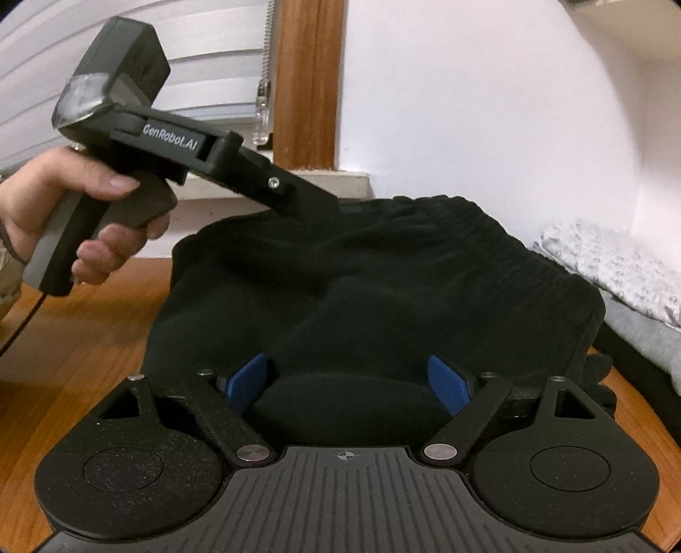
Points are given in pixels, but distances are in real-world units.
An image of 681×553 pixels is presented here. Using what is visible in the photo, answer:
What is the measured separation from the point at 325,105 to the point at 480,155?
24.2cm

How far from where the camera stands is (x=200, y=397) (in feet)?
0.257

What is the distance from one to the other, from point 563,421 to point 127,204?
201 mm

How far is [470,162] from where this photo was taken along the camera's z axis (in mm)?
420

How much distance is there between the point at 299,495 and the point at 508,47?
1.925 feet

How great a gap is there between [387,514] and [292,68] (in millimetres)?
414

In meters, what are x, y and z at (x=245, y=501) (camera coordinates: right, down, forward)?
(-0.018, 0.036, 0.045)

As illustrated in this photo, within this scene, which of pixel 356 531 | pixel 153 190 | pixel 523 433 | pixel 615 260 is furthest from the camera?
pixel 615 260

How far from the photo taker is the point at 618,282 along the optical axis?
0.296 meters

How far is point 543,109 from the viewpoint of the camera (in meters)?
0.397

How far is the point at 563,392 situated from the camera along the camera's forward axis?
0.251 feet

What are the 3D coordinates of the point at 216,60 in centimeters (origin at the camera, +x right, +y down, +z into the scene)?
(-19.1, -34.3, 33.8)

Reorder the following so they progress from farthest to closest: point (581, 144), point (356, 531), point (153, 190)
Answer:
1. point (581, 144)
2. point (153, 190)
3. point (356, 531)

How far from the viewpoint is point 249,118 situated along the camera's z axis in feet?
1.331

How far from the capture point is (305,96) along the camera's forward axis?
0.326 metres

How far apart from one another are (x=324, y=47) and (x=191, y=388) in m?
0.402

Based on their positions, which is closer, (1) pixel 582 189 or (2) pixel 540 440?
(2) pixel 540 440

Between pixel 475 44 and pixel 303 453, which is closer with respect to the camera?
pixel 303 453

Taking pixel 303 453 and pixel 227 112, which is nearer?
pixel 303 453

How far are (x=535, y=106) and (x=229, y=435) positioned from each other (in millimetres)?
590

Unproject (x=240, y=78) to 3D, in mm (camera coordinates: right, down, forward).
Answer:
(-154, -313, 358)

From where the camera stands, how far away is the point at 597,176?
470mm

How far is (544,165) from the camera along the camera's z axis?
443mm
